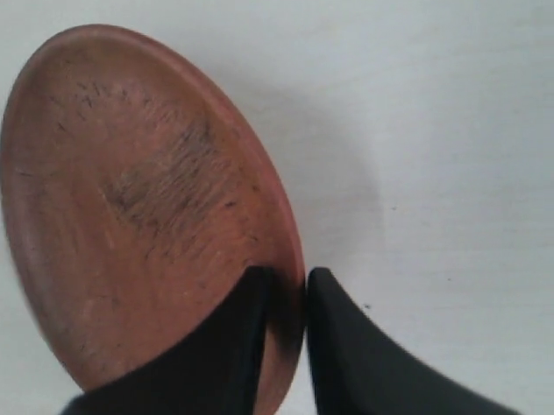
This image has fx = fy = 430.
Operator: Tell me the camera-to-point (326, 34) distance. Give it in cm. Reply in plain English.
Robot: The z-distance from the camera to point (326, 34) is 15.1 centimeters.
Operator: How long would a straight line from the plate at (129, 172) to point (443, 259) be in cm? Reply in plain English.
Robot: Measured in 3D, the distance from the plate at (129, 172) to point (443, 259) is 11.3 centimeters.
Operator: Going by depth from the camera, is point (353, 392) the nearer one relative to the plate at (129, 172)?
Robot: yes
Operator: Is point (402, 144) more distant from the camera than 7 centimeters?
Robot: yes
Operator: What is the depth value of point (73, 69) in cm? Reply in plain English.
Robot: The camera is separated from point (73, 69) by 14.4 centimeters.
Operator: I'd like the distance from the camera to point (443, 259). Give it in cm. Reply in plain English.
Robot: In this image, the depth of point (443, 259) is roughly 15.5 centimeters.
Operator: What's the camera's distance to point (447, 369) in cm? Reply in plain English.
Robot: Point (447, 369) has a depth from the camera of 16.2 centimeters.
